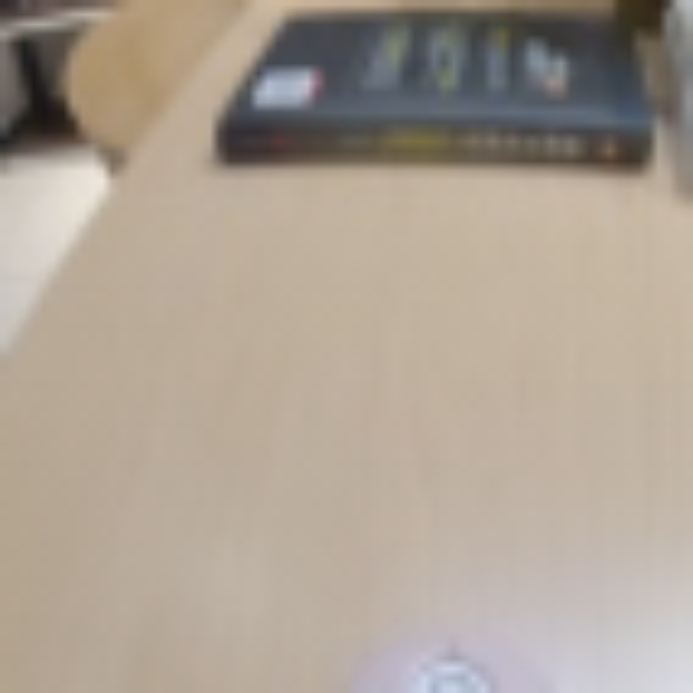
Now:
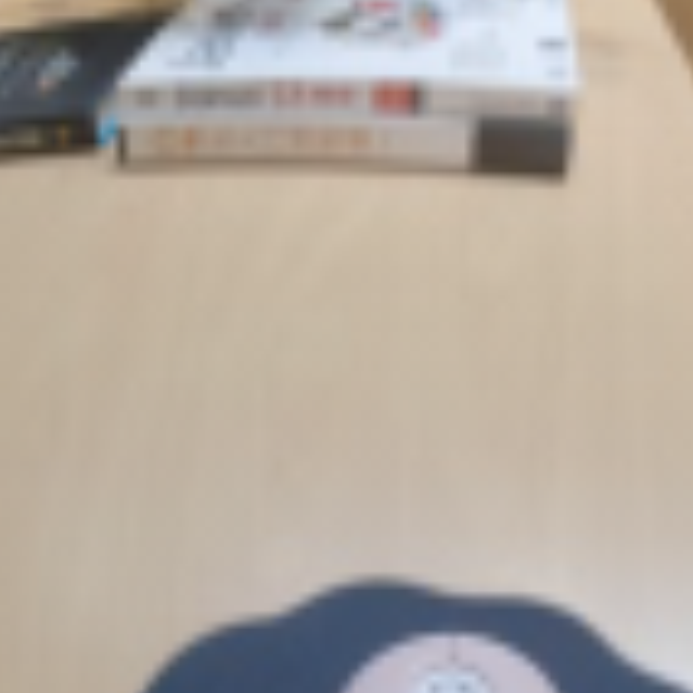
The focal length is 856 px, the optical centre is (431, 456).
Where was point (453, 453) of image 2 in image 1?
out of view
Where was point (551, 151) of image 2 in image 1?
out of view
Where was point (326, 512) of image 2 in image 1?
out of view
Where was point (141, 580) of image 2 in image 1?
out of view
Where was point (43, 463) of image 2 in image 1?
out of view
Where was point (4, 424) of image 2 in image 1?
out of view
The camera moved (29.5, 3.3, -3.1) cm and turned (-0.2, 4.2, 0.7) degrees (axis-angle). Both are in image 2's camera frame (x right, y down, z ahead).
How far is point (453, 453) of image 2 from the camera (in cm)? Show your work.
In image 1: out of view, so can't triangulate
Estimated depth ≈ 33.6 cm
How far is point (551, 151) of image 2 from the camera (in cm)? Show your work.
In image 1: out of view, so can't triangulate
Estimated depth ≈ 45.5 cm
